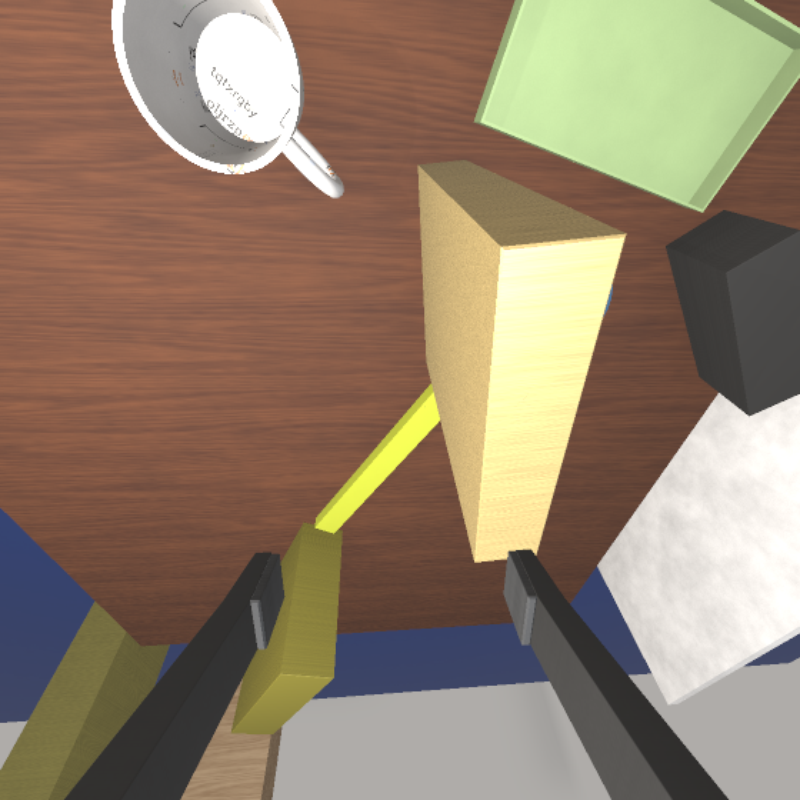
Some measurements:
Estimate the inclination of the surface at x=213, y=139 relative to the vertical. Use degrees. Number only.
6
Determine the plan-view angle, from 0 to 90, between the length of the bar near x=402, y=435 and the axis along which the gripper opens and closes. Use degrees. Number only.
56
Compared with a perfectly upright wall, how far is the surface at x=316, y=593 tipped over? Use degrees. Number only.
0
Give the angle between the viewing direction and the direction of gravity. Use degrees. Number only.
38
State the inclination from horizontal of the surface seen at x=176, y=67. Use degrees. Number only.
83
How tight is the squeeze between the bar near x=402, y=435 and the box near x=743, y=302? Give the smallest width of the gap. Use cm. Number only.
22.4
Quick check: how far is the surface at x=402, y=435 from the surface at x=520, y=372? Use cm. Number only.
30.0
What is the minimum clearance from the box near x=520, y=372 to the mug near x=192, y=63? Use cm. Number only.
5.5
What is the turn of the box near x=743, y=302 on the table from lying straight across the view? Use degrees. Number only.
54
